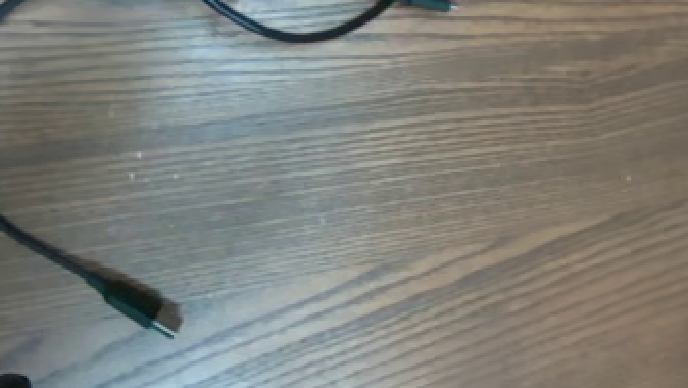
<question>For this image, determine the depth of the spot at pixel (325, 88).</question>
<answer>Around 34.1 cm.</answer>
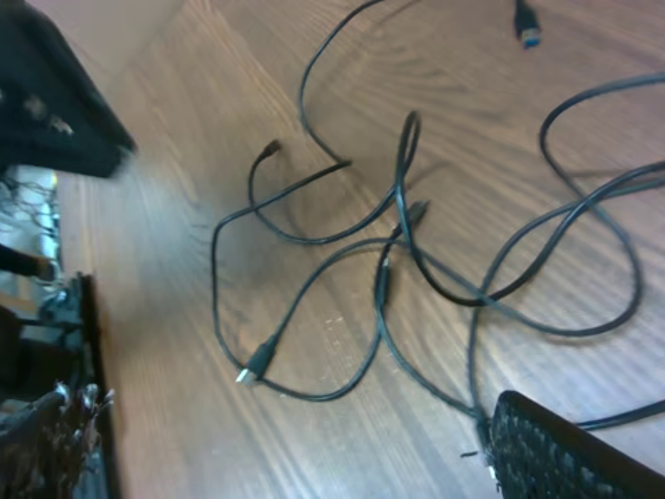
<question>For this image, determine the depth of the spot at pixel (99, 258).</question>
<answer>Around 61.3 cm.</answer>
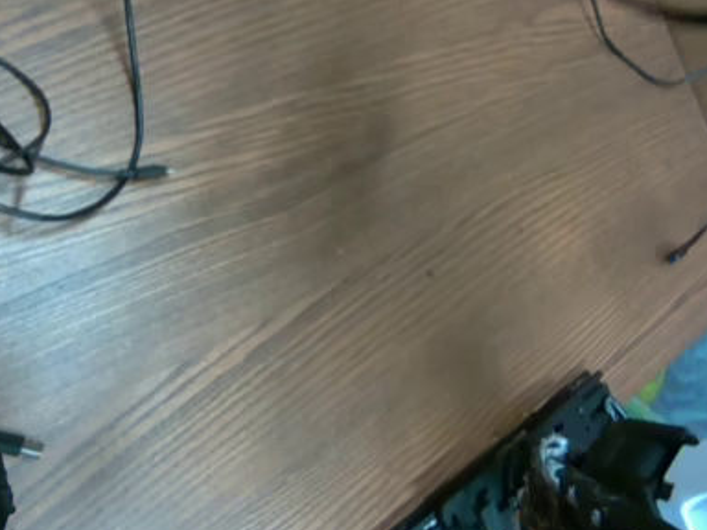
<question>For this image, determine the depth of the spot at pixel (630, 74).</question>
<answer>Around 79.7 cm.</answer>
